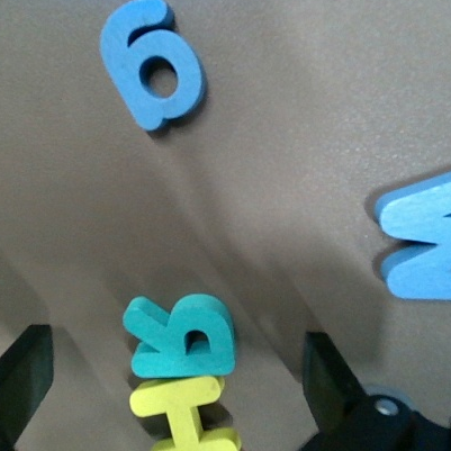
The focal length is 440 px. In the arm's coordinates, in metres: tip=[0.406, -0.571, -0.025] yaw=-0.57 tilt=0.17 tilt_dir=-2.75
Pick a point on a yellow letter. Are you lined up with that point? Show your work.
Yellow letter: pixel (186, 413)
Where the gripper would land: (178, 350)
Gap right in the image ~ 0.006 m
Gap up in the image ~ -0.008 m
Image right, in the arm's axes = (cos(yaw), sin(yaw)) = (cos(-0.57), sin(-0.57)) = (0.842, -0.540)
Image up, in the arm's axes = (-sin(yaw), cos(yaw)) = (0.540, 0.842)
Move = gap right * image right + gap up * image up = 0.006 * (0.842, -0.540) + (-0.008) * (0.540, 0.842) = (0.001, -0.010) m
Target = tip + move = (0.406, -0.571) + (0.001, -0.010) = (0.407, -0.581) m
Length of the move = sqrt(0.001**2 + (-0.010)**2) = 0.010 m
Lined up (within 0.02 m)? 0.010 < 0.02, so yes
